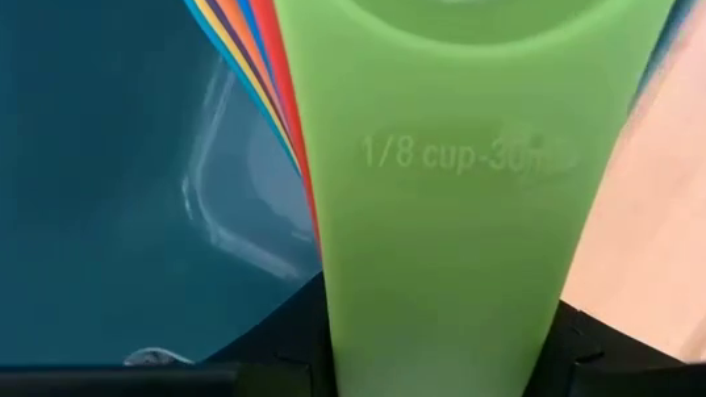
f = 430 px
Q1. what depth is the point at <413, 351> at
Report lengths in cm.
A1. 7.3cm.

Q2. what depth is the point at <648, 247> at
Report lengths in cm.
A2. 20.7cm.

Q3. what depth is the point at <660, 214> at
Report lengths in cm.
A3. 20.3cm.

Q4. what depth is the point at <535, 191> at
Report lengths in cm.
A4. 5.6cm.

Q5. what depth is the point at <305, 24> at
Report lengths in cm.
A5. 5.0cm.

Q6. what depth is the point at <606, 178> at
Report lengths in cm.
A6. 20.4cm.

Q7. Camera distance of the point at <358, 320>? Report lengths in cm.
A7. 7.0cm.

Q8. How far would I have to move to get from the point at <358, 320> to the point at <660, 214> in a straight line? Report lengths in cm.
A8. 20.3cm.

